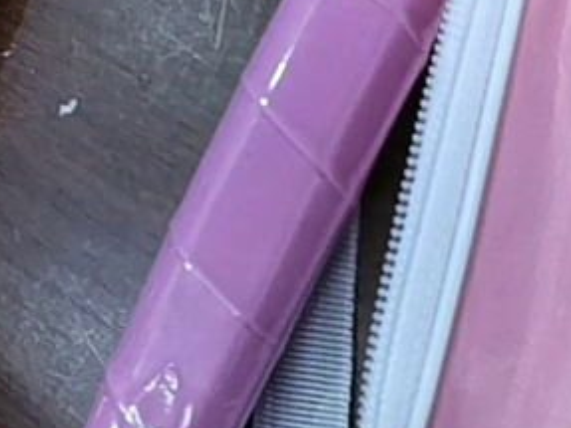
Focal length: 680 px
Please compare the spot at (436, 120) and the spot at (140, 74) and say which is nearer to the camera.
The spot at (436, 120) is in front.

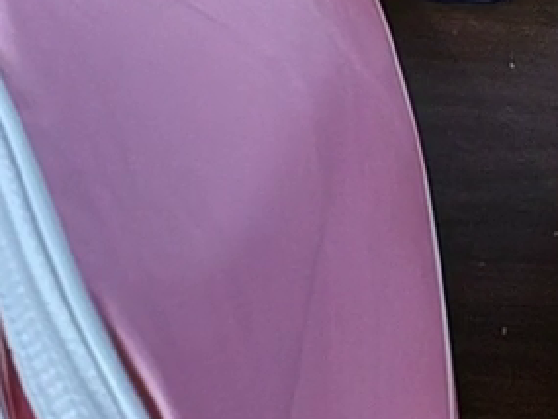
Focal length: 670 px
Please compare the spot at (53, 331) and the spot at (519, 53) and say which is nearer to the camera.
The spot at (53, 331) is in front.

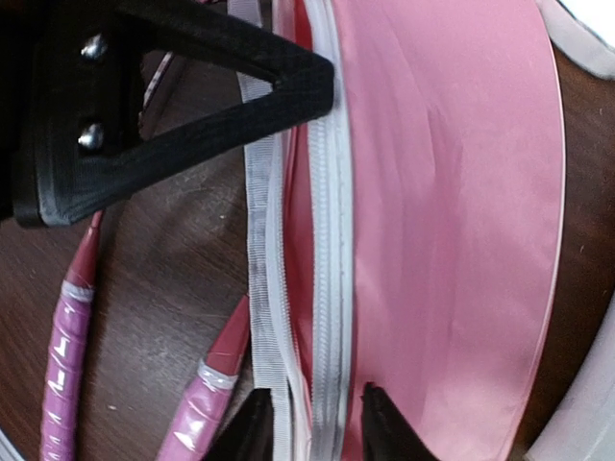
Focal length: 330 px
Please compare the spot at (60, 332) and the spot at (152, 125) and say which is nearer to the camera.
The spot at (60, 332) is in front.

